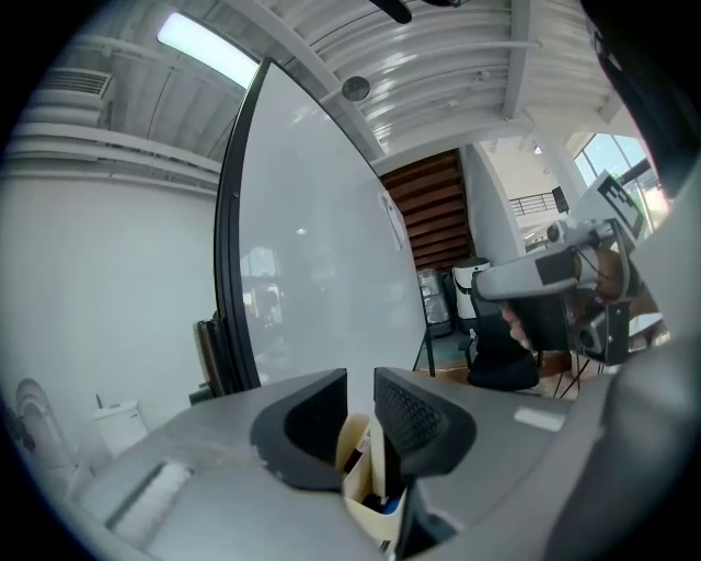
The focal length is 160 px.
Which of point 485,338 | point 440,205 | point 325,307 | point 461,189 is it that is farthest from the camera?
point 440,205

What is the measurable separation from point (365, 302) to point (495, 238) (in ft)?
7.397

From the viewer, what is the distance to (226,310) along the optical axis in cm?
10.8

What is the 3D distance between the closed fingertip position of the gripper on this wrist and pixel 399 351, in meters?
0.441

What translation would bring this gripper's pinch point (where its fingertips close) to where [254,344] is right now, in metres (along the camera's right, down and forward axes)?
(-0.093, -0.001, 0.014)

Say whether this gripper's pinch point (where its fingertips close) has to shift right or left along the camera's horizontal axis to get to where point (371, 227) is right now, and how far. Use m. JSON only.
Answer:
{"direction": "right", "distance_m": 0.044}

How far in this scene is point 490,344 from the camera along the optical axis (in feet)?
3.716

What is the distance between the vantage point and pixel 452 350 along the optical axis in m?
1.864

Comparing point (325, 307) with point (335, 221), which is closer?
point (325, 307)

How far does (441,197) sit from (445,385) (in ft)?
8.591

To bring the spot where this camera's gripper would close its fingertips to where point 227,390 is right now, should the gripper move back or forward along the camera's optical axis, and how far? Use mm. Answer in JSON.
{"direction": "back", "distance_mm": 21}

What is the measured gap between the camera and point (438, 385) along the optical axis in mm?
73

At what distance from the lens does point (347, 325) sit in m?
0.268

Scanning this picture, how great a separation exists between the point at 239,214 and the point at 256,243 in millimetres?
33

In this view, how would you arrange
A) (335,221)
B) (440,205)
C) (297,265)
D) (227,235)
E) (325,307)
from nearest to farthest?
(227,235) → (297,265) → (325,307) → (335,221) → (440,205)

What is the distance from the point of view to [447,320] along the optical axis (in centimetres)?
232.5

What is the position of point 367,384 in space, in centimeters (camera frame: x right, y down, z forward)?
(2.4, 19.1, 28.6)

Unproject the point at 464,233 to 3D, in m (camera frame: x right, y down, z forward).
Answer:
(1.909, -0.866, 2.497)

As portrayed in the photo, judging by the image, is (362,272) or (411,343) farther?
(411,343)

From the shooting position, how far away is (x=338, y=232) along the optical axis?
30.2cm

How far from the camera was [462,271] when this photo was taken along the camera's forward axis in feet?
6.724

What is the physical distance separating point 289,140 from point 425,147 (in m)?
1.933

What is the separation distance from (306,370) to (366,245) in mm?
323

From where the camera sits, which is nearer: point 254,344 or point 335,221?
point 254,344

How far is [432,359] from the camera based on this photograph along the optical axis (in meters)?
1.161

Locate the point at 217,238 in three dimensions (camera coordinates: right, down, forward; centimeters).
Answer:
(-11.3, -3.7, 11.0)

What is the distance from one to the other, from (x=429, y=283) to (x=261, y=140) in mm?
2677
